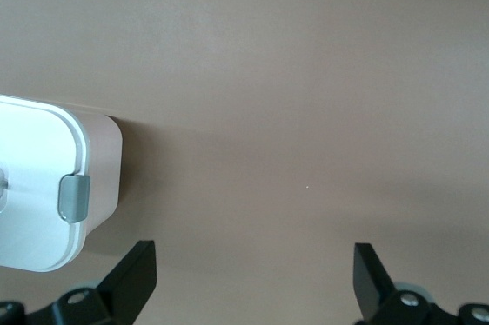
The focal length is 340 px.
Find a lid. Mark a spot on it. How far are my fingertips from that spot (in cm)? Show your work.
Where the fingertips would meet: at (258, 251), depth ≈ 16.4 cm
Lid: at (43, 140), depth ≈ 45.1 cm
Forward = object depth - fingertip depth = 45.1 - 16.4 = 28.7 cm
Right of the fingertips ≈ -30.9 cm
Down from the fingertips ≈ -4.5 cm
Total distance = √(forward² + right² + down²) = √(28.7² + (-30.9)² + (-4.5)²) = 42.4 cm
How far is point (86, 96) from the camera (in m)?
0.593
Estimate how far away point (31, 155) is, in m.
0.454
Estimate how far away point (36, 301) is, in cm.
65.0
